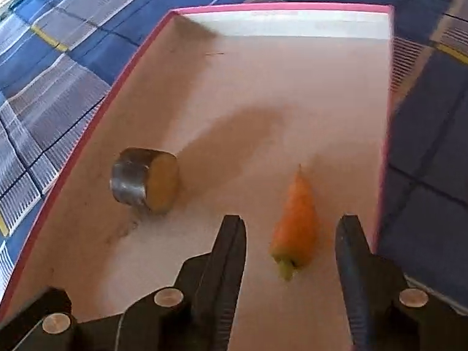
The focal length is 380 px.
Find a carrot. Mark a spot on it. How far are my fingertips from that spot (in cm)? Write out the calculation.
Where the fingertips would meet: at (293, 229), depth ≈ 12.9 cm
Carrot: at (294, 224), depth ≈ 18.3 cm
Ahead = object depth - fingertip depth = 18.3 - 12.9 = 5.4 cm
Right of the fingertips ≈ 0.1 cm
Down from the fingertips ≈ 1.2 cm
Straight-line distance = √(ahead² + right² + down²) = √(5.4² + 0.1² + 1.2²) = 5.5 cm
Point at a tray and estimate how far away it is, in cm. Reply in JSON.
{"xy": [286, 16], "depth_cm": 28.3}
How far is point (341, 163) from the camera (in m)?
0.21
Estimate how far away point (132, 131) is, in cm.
25.8
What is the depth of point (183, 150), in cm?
24.0
